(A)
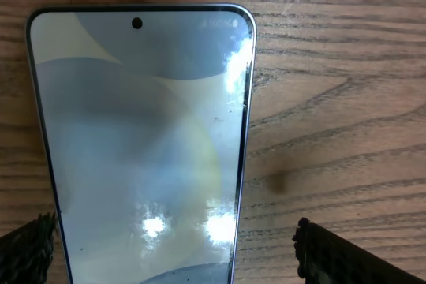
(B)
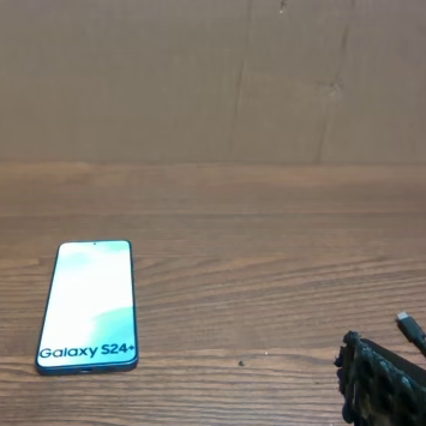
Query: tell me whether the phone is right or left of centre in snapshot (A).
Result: Left.
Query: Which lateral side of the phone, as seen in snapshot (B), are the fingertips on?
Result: Right.
